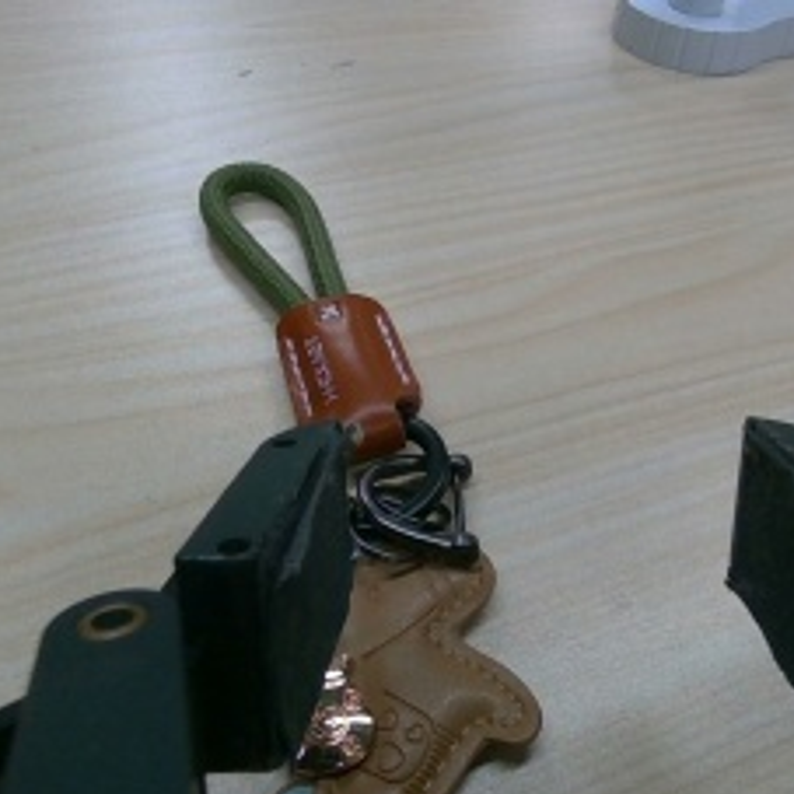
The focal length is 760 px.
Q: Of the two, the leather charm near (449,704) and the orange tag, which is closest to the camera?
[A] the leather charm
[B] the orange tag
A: A
